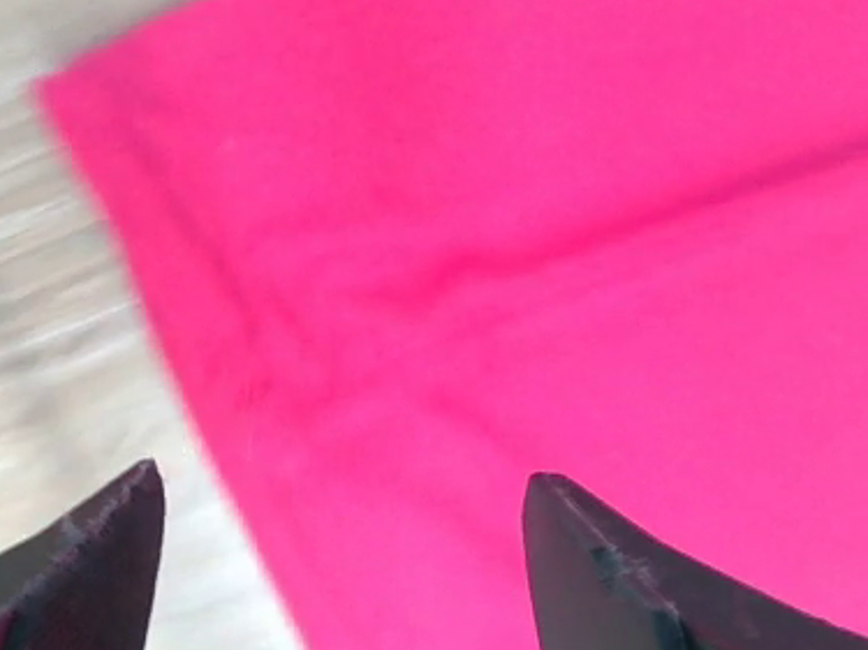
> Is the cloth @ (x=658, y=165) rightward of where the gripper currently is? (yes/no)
Yes
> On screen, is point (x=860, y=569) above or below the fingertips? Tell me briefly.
In the picture, point (x=860, y=569) is below the fingertips.
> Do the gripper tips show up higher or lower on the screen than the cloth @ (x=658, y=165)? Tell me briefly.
The gripper tips are lower in the photo.
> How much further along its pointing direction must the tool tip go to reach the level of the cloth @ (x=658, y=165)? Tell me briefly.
Close to 12.3 cm.
